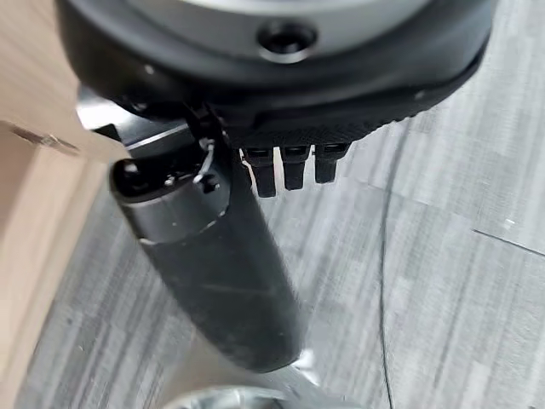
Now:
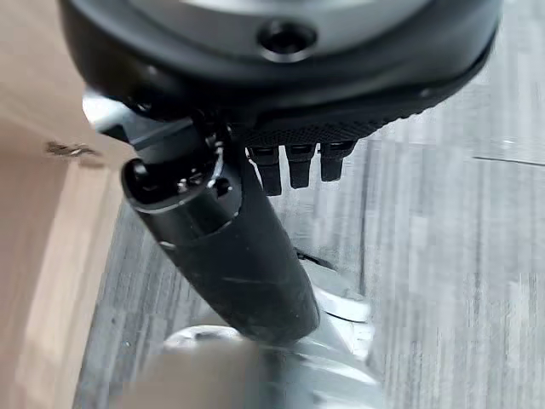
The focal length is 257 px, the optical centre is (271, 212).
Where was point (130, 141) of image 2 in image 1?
on the gripper
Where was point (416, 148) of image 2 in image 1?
[418, 207]
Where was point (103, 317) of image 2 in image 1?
[59, 314]
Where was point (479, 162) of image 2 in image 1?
[476, 235]
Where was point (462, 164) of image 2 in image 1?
[460, 233]
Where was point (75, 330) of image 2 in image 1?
[27, 326]
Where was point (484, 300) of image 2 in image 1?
[445, 374]
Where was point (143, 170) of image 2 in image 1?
on the gripper
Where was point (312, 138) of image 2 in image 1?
on the gripper
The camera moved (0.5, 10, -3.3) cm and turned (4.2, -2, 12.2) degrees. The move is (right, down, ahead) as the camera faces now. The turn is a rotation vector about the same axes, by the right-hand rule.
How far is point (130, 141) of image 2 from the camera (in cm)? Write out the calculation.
Match in image 1: it moves with the camera, so can't triangulate
Depth by eye ≈ 5.8 cm
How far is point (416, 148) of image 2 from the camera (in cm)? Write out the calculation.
Match in image 1: (418, 207)
Lens distortion: small
With the camera's turn undone = (418, 207) rotated by (-4.2, 2, -12.2) degrees = (427, 193)
Parallax in y = 193 - 148 = 45 px
Pixels from centre = 193 - 212 = -19 px
Depth = (focal length · move down - pixels from centre · move ahead) / parallax = (257 · 10 - (-19) · (-3.3)) / 45 = (2570 - 62.7) / 45 = 2507.3 / 45 = 55.7 cm
